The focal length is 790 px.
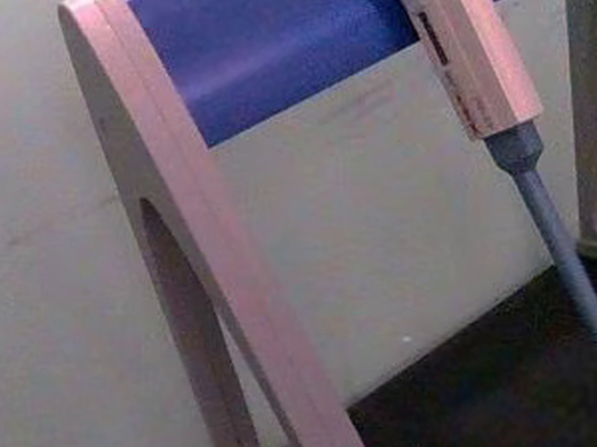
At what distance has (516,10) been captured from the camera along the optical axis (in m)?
0.471

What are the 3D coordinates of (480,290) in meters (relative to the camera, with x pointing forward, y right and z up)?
(0.493, 0.106, -0.039)

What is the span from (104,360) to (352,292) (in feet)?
0.470

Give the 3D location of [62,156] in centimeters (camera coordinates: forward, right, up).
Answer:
(36.7, -11.3, 3.2)

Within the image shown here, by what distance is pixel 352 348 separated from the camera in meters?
0.458

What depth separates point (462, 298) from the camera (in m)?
0.488

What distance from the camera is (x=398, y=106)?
0.447m

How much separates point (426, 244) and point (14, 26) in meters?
0.260

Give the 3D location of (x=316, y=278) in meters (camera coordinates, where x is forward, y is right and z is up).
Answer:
(0.443, 0.009, -0.030)

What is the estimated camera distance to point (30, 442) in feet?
1.275

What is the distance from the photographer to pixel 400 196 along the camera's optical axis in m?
0.459

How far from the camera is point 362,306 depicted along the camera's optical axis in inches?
18.05

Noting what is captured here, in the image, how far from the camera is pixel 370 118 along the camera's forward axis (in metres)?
0.440

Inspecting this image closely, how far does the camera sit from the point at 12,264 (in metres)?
0.367
